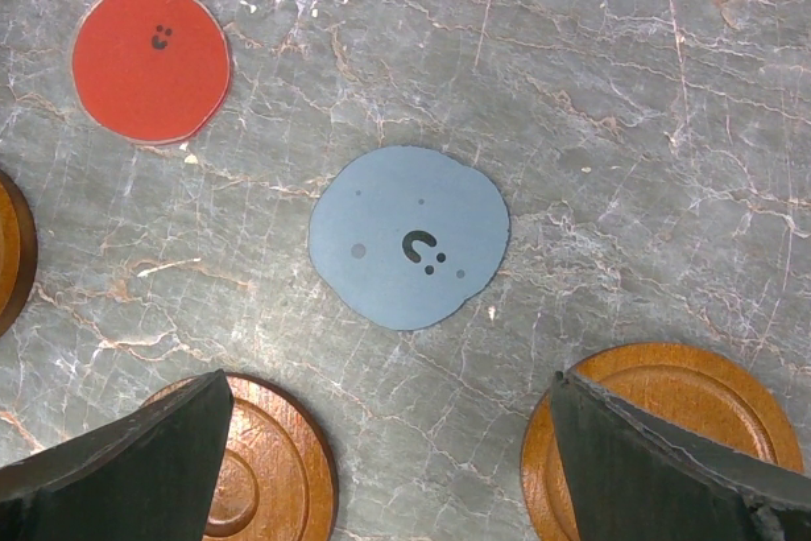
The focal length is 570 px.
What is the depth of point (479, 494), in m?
0.25
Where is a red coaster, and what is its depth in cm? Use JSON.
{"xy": [150, 58], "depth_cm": 28.1}
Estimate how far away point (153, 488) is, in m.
0.10
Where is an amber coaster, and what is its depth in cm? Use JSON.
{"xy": [270, 521], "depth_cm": 25.6}
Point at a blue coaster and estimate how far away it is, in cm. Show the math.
Pixel: (410, 217)
Opposite edges: (342, 299), (473, 168)
Apparent span = sqrt((473 - 342)^2 + (299 - 168)^2) = 185 px
Physical span: about 8.3 cm
Distance from the camera = focal length * physical span / apparent span = 570 * 8.3 / 185 = 25.6 cm
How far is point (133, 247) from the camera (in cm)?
28.0
